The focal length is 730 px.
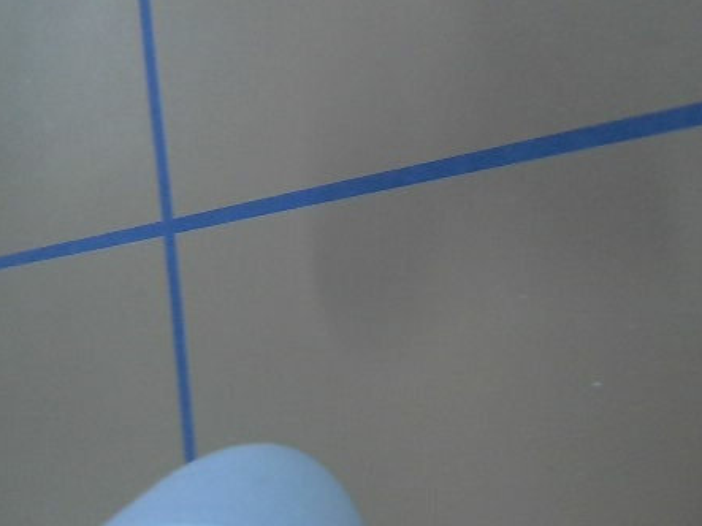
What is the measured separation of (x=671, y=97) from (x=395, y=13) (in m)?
0.148

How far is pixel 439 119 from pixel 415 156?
0.022 meters

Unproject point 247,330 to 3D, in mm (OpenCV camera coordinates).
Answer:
(-62, 41, 441)

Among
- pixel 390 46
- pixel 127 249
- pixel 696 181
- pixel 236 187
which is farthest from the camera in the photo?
pixel 127 249

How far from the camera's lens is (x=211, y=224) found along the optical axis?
1.500ft

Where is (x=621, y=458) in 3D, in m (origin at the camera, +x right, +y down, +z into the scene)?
(0.121, 0.088, 0.330)

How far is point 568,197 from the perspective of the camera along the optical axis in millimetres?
344

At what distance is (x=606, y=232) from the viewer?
0.335 m

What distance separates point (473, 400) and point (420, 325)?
0.046 metres

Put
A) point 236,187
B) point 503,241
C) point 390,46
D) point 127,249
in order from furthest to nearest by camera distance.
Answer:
point 127,249 → point 236,187 → point 390,46 → point 503,241

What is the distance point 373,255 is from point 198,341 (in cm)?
13.7

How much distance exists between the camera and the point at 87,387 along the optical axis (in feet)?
1.693

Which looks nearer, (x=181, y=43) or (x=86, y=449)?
(x=181, y=43)

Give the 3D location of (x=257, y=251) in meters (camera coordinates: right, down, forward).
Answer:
(-0.056, -0.007, 0.438)

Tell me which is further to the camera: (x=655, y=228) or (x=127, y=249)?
(x=127, y=249)

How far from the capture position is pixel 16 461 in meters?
0.559

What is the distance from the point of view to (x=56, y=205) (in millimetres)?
538

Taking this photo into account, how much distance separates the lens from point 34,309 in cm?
55.0

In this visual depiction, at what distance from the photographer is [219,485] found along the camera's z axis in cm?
14.6

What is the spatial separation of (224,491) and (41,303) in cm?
45.5

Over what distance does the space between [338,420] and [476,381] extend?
8.6 centimetres

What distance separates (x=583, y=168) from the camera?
1.118 ft

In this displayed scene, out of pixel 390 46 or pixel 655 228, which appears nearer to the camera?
pixel 655 228
